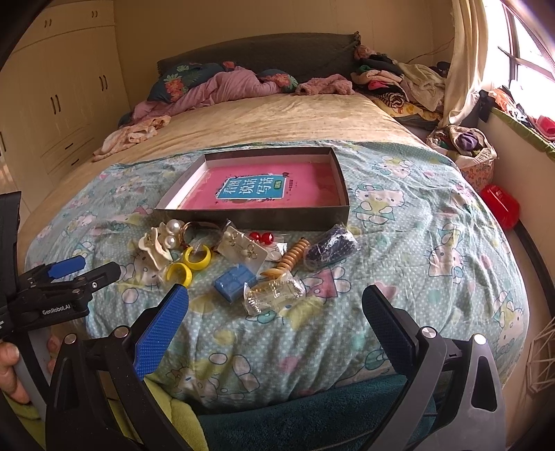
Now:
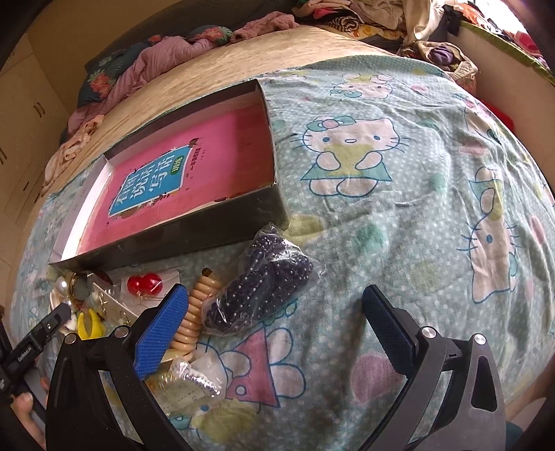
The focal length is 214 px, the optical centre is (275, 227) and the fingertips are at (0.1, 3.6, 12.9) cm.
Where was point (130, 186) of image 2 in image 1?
[236, 186]
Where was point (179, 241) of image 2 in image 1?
[283, 223]
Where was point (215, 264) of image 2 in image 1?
[306, 237]
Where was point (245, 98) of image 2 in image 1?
[320, 157]
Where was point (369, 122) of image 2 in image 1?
[391, 191]
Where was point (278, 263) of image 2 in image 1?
[343, 237]
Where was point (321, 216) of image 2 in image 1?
[360, 228]
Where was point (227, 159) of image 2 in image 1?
[312, 191]
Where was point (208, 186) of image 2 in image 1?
[302, 201]
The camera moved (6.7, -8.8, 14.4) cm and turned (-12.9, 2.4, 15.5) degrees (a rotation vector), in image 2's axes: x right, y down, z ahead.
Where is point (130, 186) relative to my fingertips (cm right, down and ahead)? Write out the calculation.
Match in image 1: (236, 186)
Lens distortion: too large to triangulate
Estimated depth ≈ 22.9 cm
Right of the camera ≈ -19.0 cm
Down from the camera ≈ -5.4 cm
Offset = (right, down, depth) − fingertips = (-19.0, -5.4, 22.9) − (0.1, 3.6, 12.9) = (-19.1, -9.0, 10.0) cm
If I closed now, would that point be between the fingertips? no
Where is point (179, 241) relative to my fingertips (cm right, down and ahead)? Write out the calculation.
Match in image 1: (283, 223)
Lens distortion: too large to triangulate
Estimated depth ≈ 13.8 cm
Right of the camera ≈ -6.7 cm
Down from the camera ≈ 0.9 cm
Offset = (right, down, depth) − fingertips = (-6.7, 0.9, 13.8) − (0.1, 3.6, 12.9) = (-6.8, -2.7, 0.9) cm
If I closed now, would that point be between the fingertips? no
